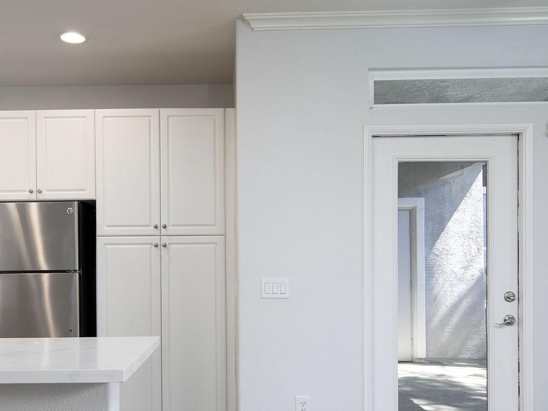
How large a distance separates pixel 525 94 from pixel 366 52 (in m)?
0.94

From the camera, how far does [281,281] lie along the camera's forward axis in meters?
3.30

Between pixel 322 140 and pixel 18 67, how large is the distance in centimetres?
225

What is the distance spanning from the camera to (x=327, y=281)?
3323mm

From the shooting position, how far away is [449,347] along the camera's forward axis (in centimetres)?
340

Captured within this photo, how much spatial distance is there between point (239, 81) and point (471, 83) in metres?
1.32

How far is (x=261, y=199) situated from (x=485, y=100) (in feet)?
4.59

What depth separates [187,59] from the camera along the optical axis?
13.3 ft

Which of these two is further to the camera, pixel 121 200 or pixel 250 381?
pixel 121 200

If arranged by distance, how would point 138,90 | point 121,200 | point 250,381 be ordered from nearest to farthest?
point 250,381 → point 121,200 → point 138,90

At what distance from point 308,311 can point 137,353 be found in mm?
1779

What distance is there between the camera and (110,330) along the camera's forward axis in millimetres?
3757

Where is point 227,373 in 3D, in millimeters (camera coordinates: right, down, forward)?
(-314, 1125, 3769)

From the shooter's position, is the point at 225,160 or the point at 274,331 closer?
the point at 274,331

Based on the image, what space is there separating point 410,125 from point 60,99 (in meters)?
2.66

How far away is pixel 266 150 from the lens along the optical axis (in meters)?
3.38

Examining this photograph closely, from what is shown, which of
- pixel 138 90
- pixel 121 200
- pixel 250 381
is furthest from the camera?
pixel 138 90

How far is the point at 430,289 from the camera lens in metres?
3.44

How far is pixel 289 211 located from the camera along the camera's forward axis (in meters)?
3.36

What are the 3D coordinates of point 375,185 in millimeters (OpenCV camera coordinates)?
(563, -98, 3458)

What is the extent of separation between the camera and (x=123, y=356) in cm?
156

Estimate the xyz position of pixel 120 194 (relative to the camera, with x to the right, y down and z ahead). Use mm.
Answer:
(-1050, -68, 3870)
